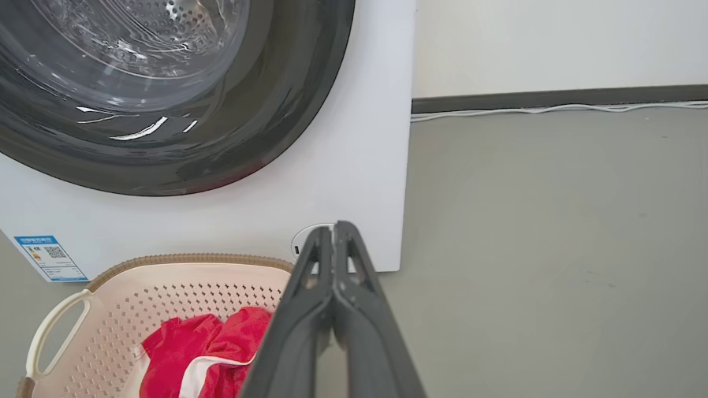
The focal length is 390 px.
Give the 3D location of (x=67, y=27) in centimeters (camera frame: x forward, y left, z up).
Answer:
(37.6, 31.0, 18.4)

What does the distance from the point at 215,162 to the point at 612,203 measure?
648 mm

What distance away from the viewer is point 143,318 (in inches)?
19.59

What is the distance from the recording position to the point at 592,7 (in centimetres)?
72.4

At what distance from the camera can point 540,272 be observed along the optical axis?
1.957ft

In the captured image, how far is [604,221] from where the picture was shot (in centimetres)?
65.4

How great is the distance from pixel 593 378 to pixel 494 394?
12.1 centimetres

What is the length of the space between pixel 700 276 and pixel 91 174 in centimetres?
83.0

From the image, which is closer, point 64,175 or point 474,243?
point 64,175

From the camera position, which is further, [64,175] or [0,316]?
[0,316]

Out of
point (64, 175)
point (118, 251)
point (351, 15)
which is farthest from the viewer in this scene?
point (118, 251)

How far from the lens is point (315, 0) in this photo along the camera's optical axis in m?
0.32

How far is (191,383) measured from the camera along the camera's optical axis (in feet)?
1.38

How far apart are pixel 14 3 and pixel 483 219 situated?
699 mm

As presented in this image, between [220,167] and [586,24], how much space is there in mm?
755

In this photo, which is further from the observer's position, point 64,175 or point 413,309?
point 413,309

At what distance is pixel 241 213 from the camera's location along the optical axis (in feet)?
1.68

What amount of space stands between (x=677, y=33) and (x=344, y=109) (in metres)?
0.79

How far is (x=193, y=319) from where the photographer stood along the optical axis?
20.01 inches

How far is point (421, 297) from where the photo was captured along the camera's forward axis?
22.72 inches

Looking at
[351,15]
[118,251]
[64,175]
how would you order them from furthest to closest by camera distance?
[118,251] → [64,175] → [351,15]

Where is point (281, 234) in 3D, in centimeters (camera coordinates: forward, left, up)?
(54.5, 10.3, -5.0)

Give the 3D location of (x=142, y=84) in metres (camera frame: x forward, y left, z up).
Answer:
(0.407, 0.237, 0.128)
